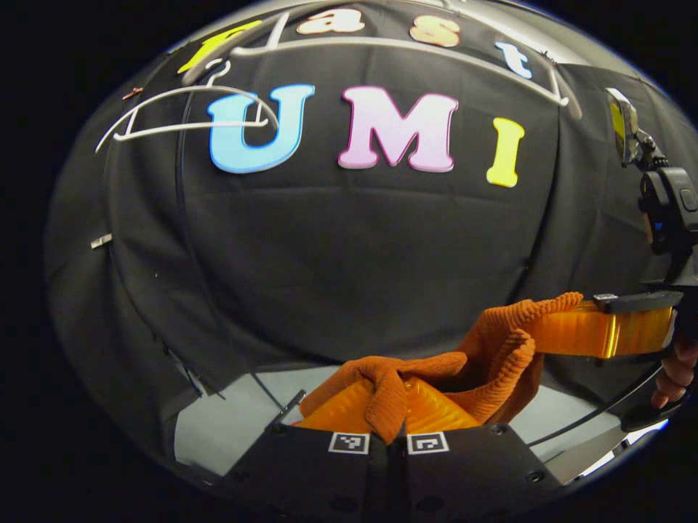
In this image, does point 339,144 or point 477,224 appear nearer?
point 339,144

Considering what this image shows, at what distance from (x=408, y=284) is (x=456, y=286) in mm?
216

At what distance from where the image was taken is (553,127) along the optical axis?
0.535 m

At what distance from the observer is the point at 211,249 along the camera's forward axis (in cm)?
64.7

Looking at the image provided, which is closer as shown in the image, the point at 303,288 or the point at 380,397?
the point at 380,397

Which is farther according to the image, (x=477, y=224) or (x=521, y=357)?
(x=477, y=224)

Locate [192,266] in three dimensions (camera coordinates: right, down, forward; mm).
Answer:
(-546, 16, 669)

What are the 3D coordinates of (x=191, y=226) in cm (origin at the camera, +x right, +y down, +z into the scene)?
(-51.3, -12.6, 61.4)

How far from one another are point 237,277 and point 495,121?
105.6 centimetres

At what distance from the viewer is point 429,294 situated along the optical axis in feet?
2.695

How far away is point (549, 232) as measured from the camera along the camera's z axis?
2.400ft

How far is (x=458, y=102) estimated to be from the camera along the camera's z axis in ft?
1.682

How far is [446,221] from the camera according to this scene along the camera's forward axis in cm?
69.2

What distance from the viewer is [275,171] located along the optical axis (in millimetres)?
574

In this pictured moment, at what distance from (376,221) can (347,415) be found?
2.056 ft

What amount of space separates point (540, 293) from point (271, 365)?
132.0cm

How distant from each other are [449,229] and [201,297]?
0.920 meters

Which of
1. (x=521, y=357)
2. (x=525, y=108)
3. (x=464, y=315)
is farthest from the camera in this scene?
(x=464, y=315)

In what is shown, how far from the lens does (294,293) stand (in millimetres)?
746

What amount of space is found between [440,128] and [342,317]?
0.789 metres

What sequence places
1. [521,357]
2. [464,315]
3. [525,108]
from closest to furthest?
[521,357]
[525,108]
[464,315]

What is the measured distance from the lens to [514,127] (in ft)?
1.790

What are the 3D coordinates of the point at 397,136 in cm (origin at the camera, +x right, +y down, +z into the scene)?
(12.1, -40.2, 56.0)
